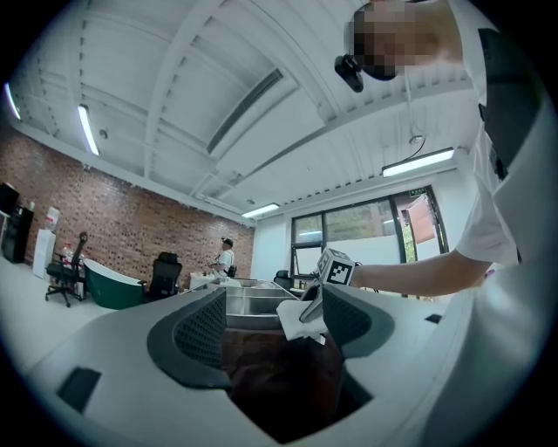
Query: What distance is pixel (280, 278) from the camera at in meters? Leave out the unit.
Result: 2.52
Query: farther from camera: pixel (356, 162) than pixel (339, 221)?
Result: no
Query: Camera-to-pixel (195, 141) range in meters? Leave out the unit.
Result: 1.72
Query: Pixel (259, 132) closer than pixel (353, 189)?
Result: yes
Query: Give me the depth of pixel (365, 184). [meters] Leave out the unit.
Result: 2.42
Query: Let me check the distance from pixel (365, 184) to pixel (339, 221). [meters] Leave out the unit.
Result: 1.08
